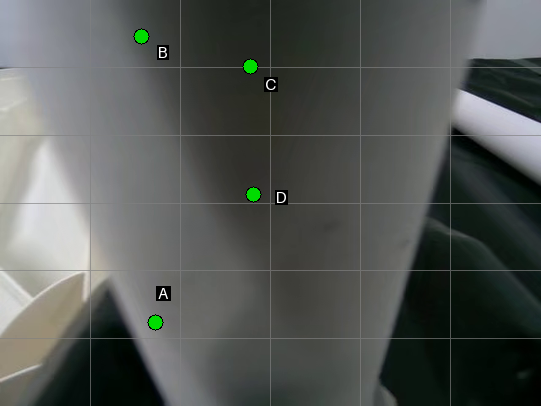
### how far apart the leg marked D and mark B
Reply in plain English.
Straight-line distance, the leg marked D to mark B: 49 mm.

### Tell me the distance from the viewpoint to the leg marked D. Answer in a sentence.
The image puts the leg marked D at a depth of 67 mm.

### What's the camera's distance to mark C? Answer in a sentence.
Mark C has a depth from the camera of 65 mm.

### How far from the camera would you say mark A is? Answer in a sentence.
The distance from the camera to mark A is 71 mm.

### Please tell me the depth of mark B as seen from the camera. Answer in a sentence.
The z-distance from the camera to mark B is 81 mm.

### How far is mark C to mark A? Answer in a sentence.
Mark C and mark A are 56 mm apart.

